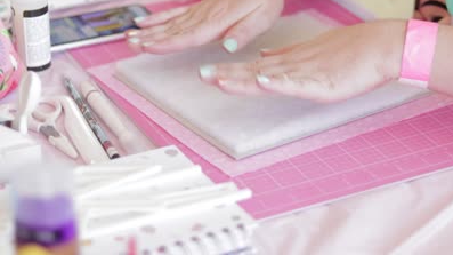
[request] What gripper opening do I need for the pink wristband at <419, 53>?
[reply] 2.4 cm
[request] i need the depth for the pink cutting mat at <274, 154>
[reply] 118.5 cm
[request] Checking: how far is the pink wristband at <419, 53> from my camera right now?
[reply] 120.2 cm
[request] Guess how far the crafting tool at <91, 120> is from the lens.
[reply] 121.6 cm
